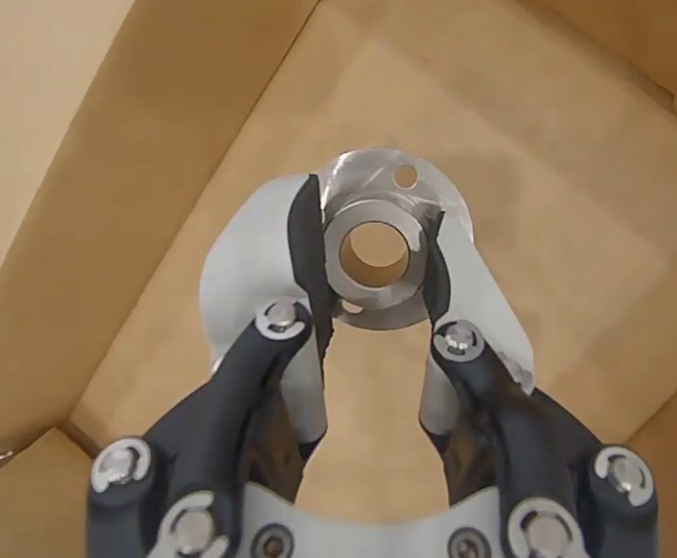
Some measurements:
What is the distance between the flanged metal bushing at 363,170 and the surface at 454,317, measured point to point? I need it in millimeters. 53 mm
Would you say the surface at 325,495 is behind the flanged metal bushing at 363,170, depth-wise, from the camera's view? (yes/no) Yes
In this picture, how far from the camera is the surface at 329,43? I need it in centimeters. 17.7 cm
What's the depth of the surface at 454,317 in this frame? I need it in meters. 0.094 m
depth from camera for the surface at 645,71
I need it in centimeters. 14.0 cm
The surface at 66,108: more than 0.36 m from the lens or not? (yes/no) No
